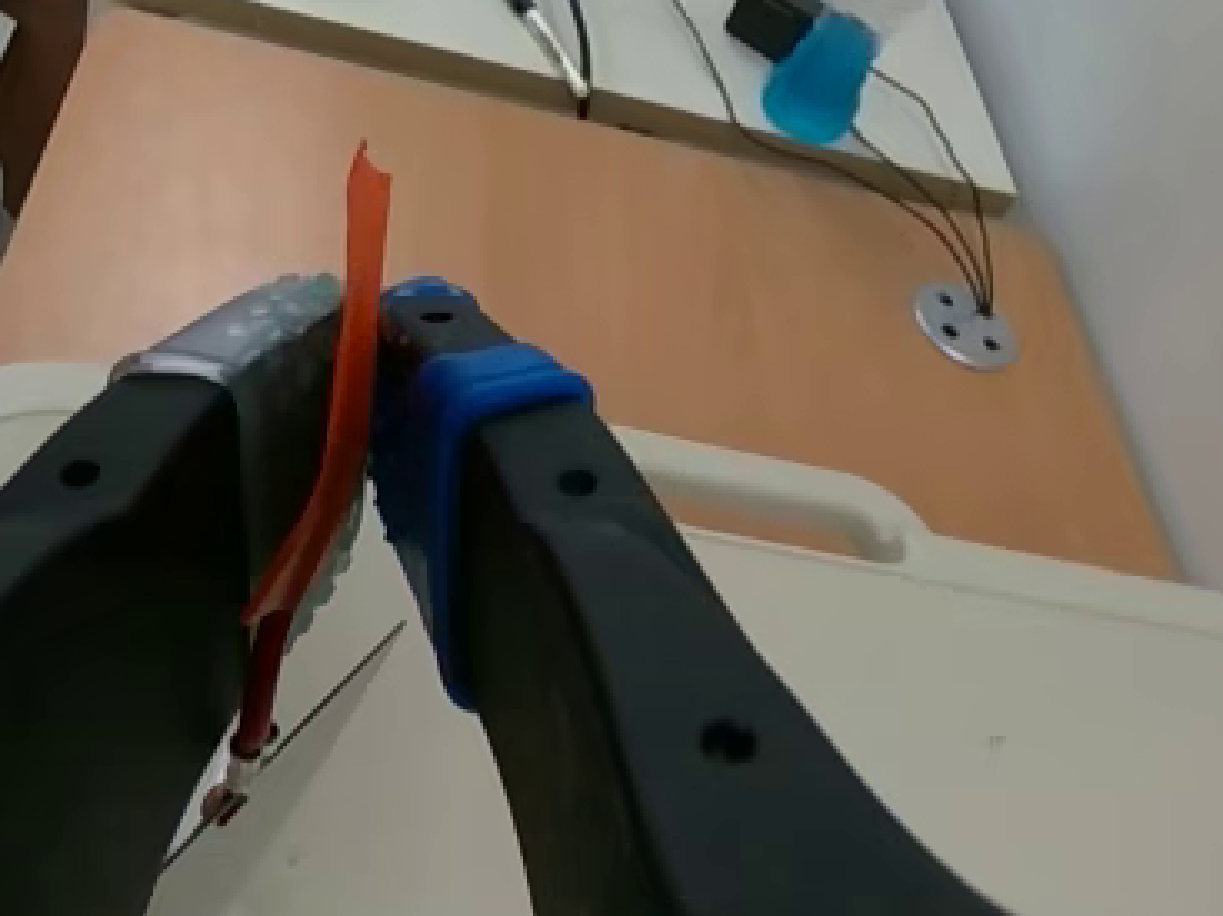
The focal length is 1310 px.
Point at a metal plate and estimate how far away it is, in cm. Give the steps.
Pixel: (964, 334)
Edge pixels: (917, 296), (1015, 358)
Size in the image = sqrt((1015 - 917)^2 + (358 - 296)^2) = 116 px
Actual size ≈ 7.5 cm
Depth = focal length * actual size / size in the image = 1310 * 7.5 / 116 = 84.7 cm
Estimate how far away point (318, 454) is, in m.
0.12
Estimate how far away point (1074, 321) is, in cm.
89.3
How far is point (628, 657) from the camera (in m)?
0.07
